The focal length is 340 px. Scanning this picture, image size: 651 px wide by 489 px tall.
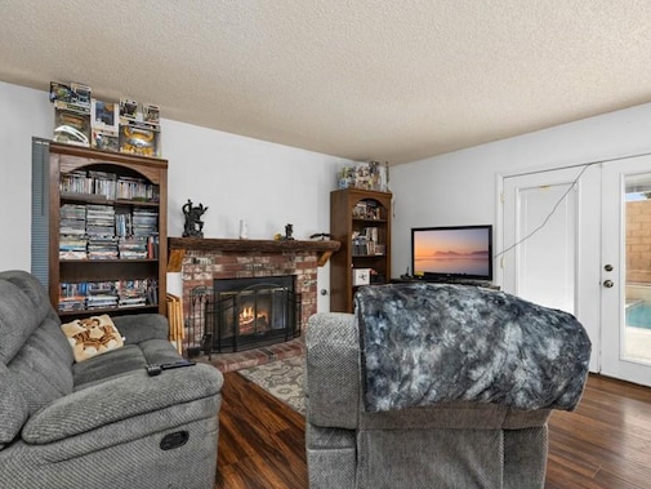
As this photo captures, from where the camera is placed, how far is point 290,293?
13.3 ft

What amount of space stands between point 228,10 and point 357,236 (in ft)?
10.3

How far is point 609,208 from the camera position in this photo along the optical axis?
9.49 ft

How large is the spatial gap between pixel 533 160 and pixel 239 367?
3.56m

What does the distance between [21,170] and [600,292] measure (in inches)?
192

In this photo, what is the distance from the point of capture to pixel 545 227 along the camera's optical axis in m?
3.35

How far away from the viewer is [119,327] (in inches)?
99.3

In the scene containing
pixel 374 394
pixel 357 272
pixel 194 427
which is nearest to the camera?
pixel 374 394

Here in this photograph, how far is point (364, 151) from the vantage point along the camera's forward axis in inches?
168

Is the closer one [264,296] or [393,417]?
[393,417]

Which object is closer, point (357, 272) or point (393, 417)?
point (393, 417)

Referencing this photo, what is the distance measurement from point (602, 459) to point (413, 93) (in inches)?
103

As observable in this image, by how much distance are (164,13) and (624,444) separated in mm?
3480

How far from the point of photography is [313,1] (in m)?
1.70

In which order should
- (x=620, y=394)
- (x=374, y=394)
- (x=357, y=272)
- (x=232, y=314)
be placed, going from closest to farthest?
(x=374, y=394) < (x=620, y=394) < (x=232, y=314) < (x=357, y=272)

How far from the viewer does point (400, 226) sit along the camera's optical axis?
4.80 m

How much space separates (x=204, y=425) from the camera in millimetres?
1471

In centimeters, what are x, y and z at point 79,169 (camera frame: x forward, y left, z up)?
(282, 192, 58)

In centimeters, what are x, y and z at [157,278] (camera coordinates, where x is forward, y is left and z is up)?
(305, 144, -30)

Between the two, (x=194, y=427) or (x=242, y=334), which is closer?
(x=194, y=427)

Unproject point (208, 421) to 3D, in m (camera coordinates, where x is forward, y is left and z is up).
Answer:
(1.49, 0.50, -0.76)

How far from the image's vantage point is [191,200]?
350 centimetres

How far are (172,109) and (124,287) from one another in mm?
1573
